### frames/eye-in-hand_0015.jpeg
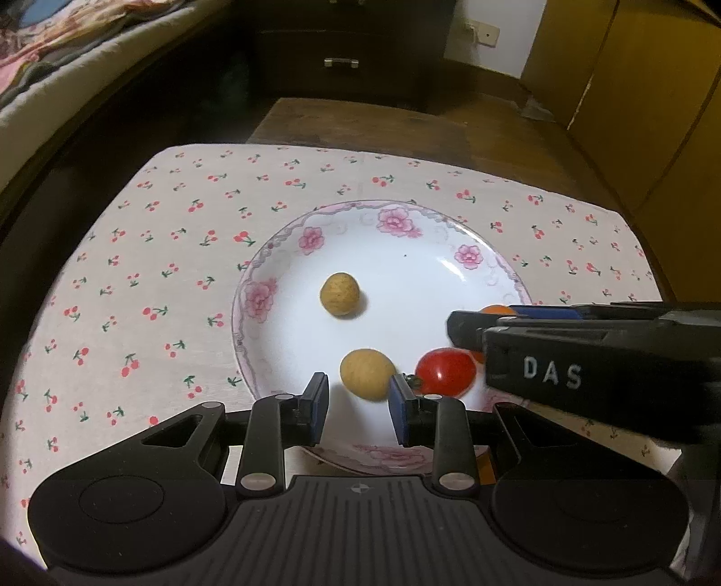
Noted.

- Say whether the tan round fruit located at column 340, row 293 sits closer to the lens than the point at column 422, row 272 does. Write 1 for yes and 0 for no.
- 1
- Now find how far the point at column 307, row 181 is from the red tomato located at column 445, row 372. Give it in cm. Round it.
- 21 centimeters
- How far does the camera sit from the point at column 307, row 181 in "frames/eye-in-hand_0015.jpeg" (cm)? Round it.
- 29 centimeters
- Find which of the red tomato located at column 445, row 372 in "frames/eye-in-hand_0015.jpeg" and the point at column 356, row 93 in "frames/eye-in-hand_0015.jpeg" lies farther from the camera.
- the point at column 356, row 93 in "frames/eye-in-hand_0015.jpeg"
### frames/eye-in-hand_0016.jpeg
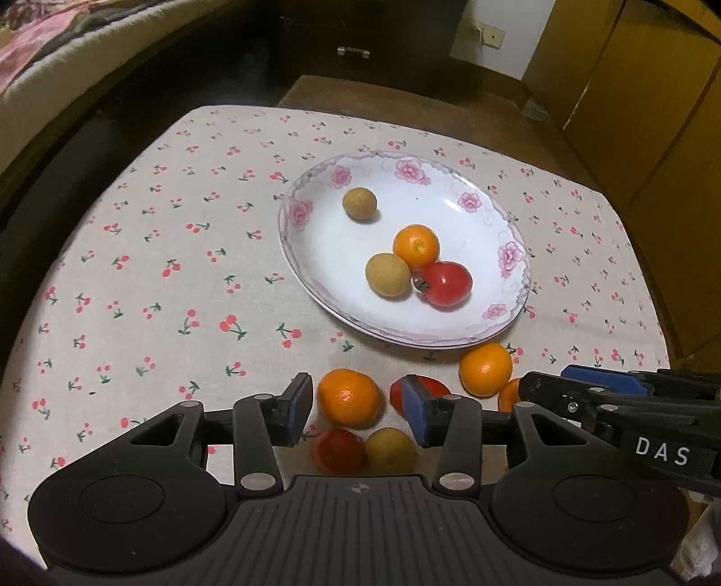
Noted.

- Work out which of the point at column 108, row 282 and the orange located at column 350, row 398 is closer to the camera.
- the orange located at column 350, row 398
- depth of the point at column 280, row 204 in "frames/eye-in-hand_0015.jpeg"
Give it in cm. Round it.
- 28 centimeters
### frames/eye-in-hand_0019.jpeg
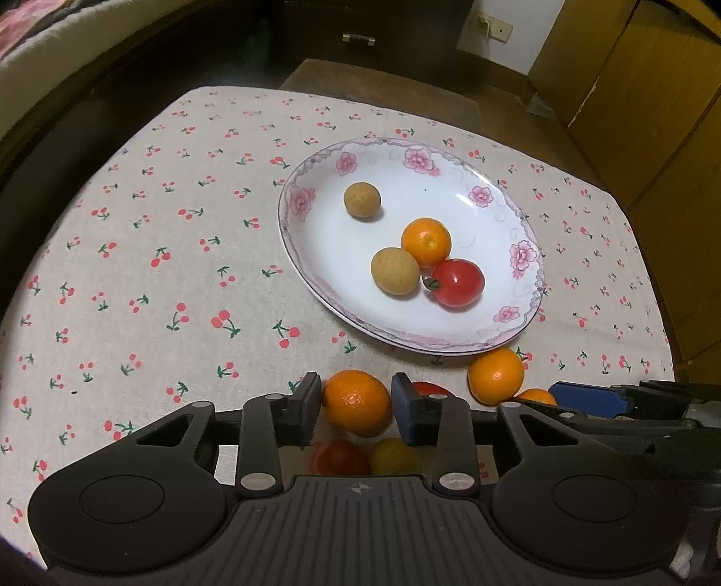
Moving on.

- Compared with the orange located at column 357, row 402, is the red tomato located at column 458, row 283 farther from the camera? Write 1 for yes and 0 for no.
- 1
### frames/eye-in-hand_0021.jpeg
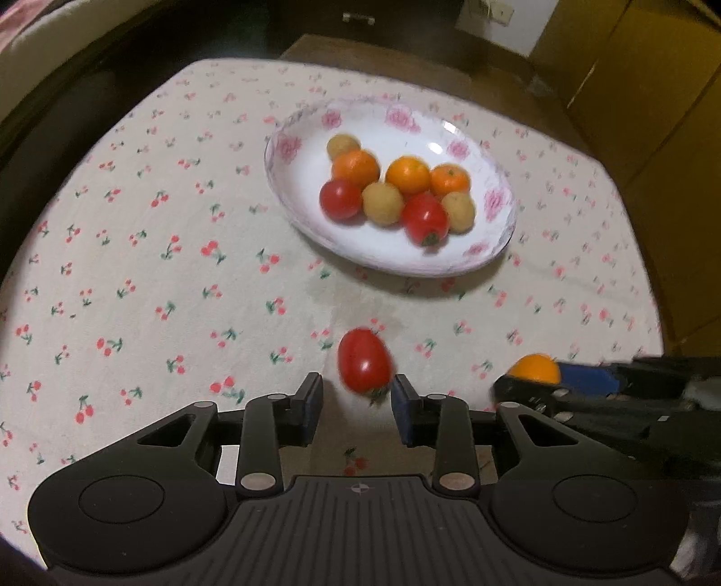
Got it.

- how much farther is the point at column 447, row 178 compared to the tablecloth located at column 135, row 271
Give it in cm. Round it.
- 5 centimeters
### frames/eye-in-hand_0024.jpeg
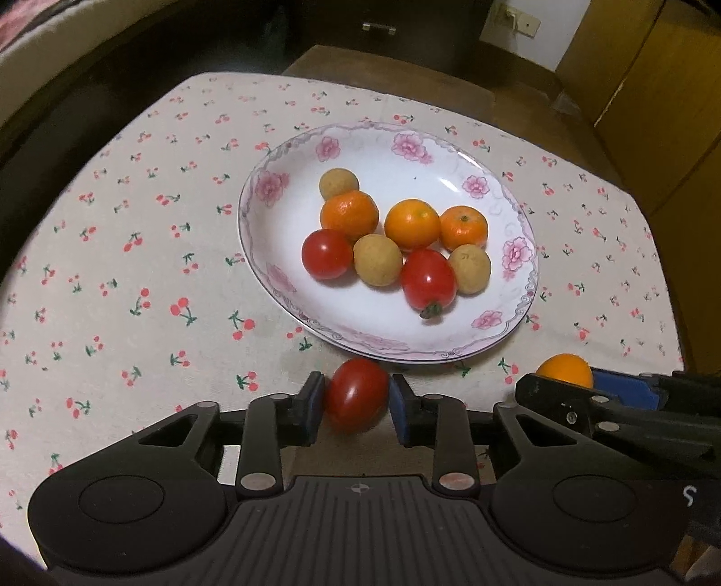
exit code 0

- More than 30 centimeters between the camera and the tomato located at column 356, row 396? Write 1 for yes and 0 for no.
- 0
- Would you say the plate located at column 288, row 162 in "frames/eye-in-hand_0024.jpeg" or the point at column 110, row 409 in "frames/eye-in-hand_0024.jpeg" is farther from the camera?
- the plate located at column 288, row 162 in "frames/eye-in-hand_0024.jpeg"
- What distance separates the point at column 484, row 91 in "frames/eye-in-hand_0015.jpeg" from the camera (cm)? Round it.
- 114 centimeters
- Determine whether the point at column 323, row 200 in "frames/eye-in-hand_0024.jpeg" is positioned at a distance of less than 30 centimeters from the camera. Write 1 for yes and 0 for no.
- 1
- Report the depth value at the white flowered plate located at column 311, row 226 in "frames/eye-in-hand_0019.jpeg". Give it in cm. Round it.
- 22 centimeters
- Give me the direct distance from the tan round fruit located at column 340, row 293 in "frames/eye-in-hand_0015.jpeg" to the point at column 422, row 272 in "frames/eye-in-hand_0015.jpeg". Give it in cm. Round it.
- 7 centimeters
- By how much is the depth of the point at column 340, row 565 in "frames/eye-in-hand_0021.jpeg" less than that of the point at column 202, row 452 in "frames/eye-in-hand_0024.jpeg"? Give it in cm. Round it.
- 3 centimeters
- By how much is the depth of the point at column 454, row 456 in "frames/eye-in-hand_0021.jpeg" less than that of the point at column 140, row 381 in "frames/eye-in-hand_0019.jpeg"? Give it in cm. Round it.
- 9 centimeters
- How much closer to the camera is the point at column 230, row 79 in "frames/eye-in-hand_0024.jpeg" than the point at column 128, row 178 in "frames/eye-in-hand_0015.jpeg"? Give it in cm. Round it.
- 5 centimeters
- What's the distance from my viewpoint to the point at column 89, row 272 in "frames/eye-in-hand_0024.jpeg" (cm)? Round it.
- 17 centimeters
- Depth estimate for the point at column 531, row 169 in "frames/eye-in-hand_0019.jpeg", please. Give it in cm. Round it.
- 33 centimeters
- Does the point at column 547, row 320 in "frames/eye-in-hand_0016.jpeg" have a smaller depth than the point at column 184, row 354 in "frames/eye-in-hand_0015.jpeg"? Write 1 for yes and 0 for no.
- 0
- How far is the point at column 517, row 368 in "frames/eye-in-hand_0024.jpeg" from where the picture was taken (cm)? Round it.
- 19 centimeters
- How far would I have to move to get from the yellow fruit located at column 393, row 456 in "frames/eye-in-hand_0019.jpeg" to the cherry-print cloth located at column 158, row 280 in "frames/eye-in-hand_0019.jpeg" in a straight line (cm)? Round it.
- 17 centimeters
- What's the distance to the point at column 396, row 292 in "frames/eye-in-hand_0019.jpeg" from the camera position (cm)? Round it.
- 20 centimeters
